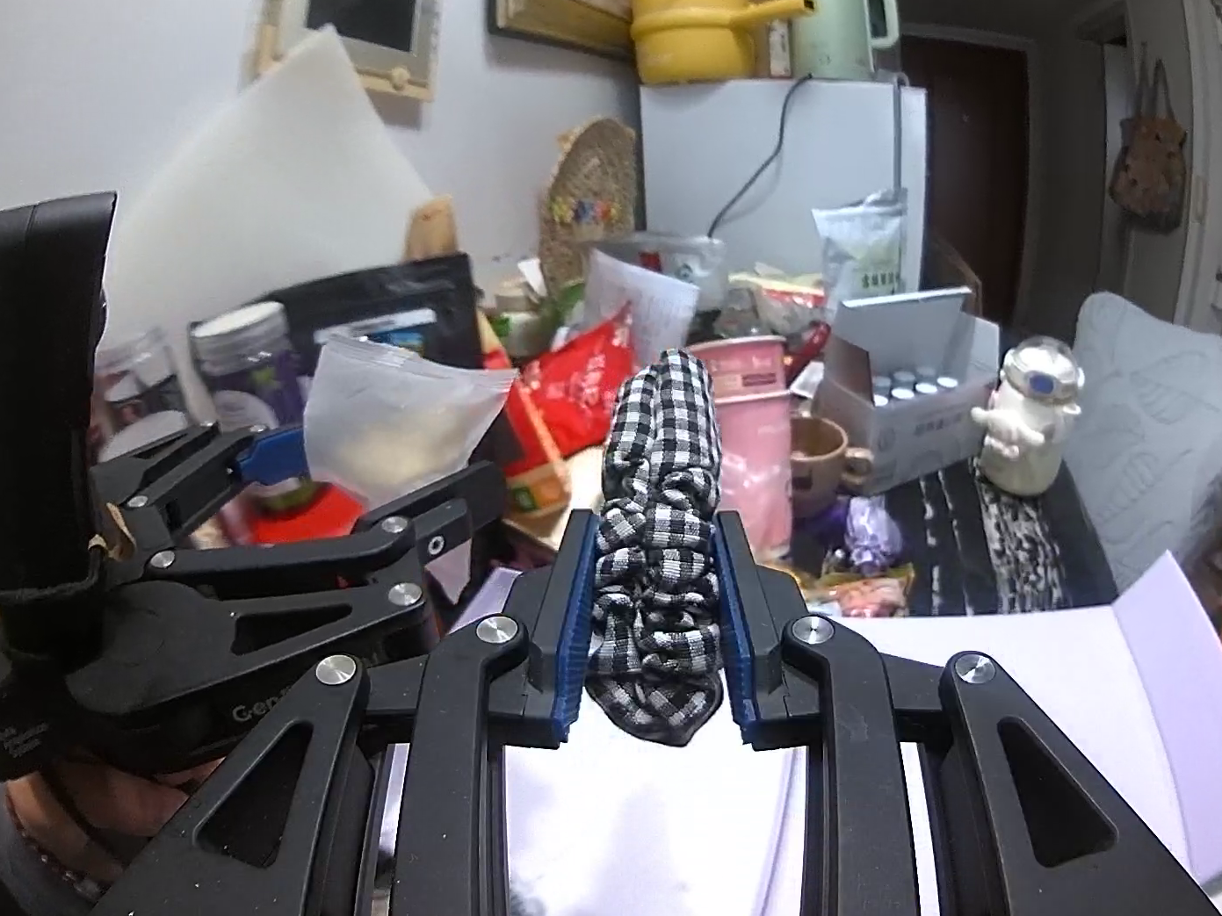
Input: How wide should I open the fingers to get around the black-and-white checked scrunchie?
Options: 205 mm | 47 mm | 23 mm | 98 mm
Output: 23 mm
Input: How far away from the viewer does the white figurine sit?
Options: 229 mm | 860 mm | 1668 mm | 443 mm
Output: 443 mm
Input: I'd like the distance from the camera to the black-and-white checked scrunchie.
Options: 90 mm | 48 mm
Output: 90 mm
